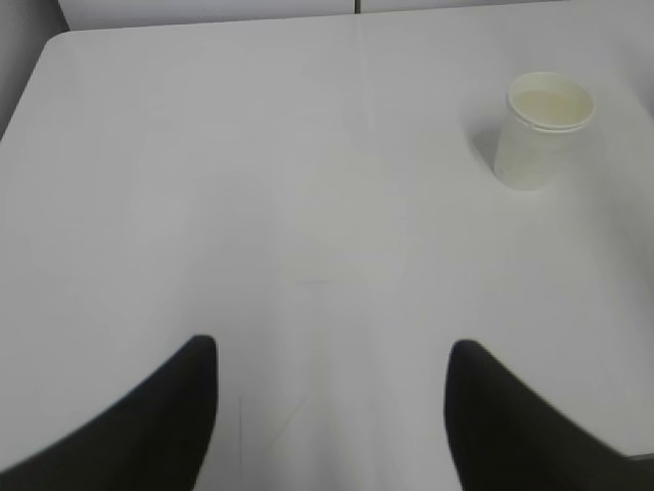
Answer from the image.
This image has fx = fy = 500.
Prompt: To center the cup at (543,128) on the gripper's axis, what sideways and vertical motion is required in metres? A rough figure will do.
Response: 0.17 m to the right, 0.00 m up

Prompt: Along the approach axis only, how far from the fingertips to the cup at (543,128) in metres? A rough figure will do.
Response: ~0.30 m

